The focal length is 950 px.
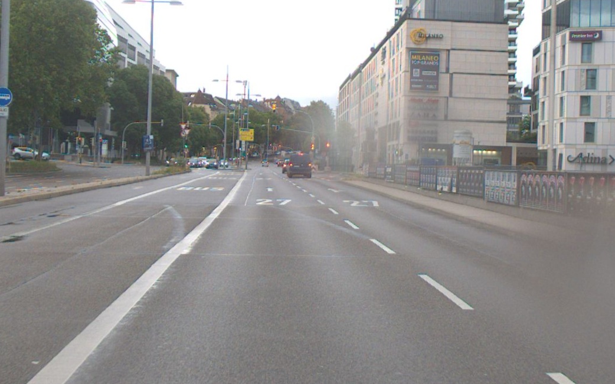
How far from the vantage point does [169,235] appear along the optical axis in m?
19.8

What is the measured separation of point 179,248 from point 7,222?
7683 mm

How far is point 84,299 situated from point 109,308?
0.75 meters

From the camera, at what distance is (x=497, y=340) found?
8.51 meters

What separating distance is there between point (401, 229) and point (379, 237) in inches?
107

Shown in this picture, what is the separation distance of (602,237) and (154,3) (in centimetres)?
5635

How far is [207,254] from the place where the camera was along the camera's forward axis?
15694 millimetres

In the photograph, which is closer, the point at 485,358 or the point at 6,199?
the point at 485,358

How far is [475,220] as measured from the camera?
959 inches

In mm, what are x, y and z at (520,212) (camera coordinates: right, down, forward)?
(5724, 512, 25646)

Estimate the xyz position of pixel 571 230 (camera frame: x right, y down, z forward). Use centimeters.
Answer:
(569, 80, 2053)

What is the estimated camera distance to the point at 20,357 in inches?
292

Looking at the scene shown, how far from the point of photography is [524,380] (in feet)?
22.7

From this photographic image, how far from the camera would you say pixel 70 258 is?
1471 centimetres

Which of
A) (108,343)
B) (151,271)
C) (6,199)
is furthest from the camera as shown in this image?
(6,199)

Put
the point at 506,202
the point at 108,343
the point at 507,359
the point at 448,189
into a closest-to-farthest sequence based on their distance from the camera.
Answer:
1. the point at 507,359
2. the point at 108,343
3. the point at 506,202
4. the point at 448,189

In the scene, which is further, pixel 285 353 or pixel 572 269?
pixel 572 269

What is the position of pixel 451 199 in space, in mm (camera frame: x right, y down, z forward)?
(5284, 272, 35040)

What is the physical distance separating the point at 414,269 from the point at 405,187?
3236cm

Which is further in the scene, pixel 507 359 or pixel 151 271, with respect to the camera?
pixel 151 271

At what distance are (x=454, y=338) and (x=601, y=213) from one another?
463 inches

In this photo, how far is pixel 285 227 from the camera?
74.7 feet

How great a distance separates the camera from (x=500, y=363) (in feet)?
24.6
